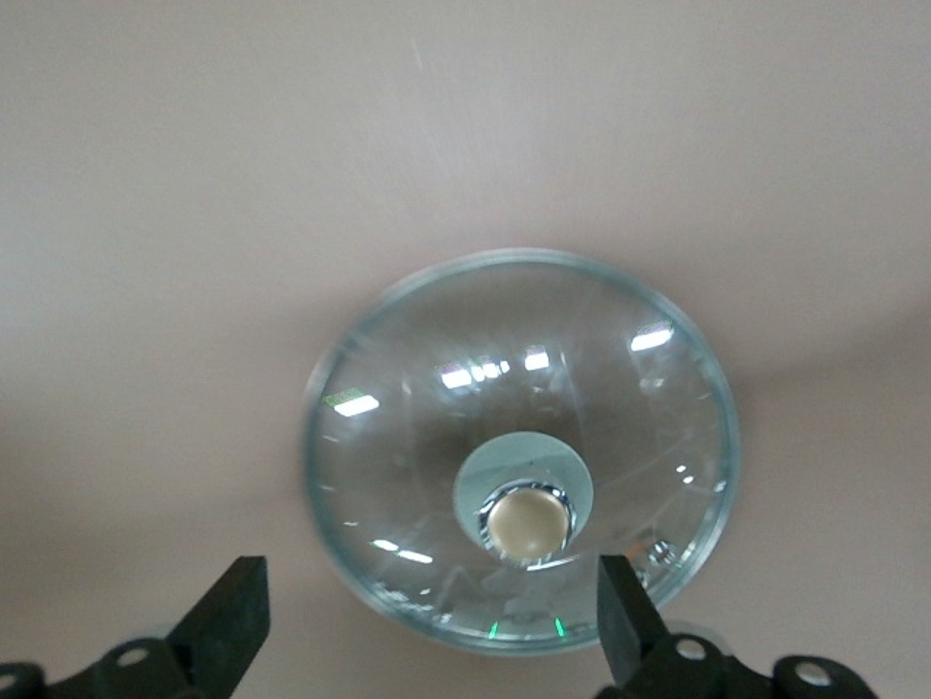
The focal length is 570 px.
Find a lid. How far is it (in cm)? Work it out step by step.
Position in the image: (437, 437)
Edges: (301, 452), (739, 452)
Size in the image = 739 − 301 = 438 px
Physical size ≈ 24.3 cm
Distance = focal length × physical size / size in the image = 570 × 24.3 / 438 = 31.6 cm
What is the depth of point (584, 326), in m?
0.297
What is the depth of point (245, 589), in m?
0.135
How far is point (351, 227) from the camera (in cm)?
28.7
